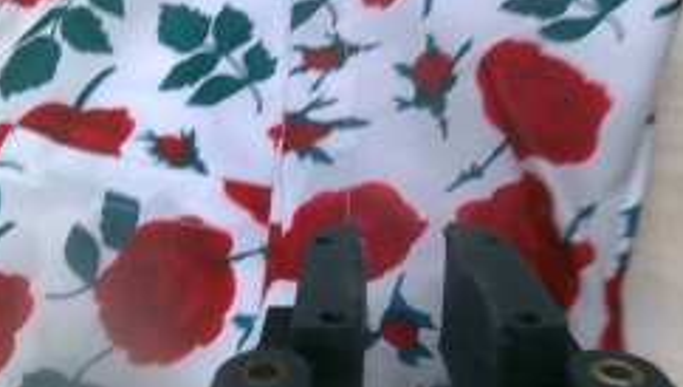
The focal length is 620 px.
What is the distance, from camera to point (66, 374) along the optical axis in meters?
0.129

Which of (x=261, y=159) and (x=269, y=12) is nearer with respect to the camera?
(x=261, y=159)

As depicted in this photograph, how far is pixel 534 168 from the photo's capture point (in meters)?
0.112

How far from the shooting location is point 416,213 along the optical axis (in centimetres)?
11.5

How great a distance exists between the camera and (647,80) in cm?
13.7

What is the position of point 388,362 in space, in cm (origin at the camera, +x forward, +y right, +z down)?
(9.7, 0.8, 2.7)

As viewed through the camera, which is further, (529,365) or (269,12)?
(269,12)

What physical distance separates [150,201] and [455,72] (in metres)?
0.079

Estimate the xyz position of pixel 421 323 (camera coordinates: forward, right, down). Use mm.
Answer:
(100, 13, 22)

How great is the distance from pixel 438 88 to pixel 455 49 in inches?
0.49

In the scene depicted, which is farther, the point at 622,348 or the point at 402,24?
the point at 402,24

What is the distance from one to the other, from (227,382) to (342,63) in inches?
4.19

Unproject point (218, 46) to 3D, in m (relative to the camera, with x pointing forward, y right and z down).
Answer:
(0.168, -0.033, -0.039)

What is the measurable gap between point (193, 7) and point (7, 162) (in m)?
0.066

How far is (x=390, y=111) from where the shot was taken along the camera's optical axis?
144mm

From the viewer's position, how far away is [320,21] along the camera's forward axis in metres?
0.168

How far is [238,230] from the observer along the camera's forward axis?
140mm

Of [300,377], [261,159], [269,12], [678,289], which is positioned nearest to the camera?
[300,377]

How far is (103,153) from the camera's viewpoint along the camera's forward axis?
15.6 centimetres

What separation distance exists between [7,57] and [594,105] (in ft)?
0.497

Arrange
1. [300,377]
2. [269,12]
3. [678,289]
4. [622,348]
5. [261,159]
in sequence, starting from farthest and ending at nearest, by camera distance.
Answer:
[269,12]
[261,159]
[678,289]
[622,348]
[300,377]

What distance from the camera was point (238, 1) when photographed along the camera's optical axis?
6.95 inches
